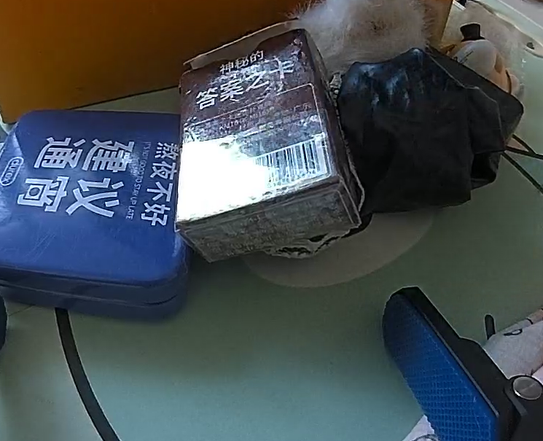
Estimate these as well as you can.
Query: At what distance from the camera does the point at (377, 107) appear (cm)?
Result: Estimated at 12.5 centimeters.
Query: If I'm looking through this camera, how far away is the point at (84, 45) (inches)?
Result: About 5.8 inches.
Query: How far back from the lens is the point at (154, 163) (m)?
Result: Estimated at 0.123 meters.
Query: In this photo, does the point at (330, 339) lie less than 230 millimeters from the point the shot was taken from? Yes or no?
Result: Yes.
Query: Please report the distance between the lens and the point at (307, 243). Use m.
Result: The depth is 0.118 meters.
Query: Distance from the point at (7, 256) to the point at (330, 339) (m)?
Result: The distance is about 0.089 meters.
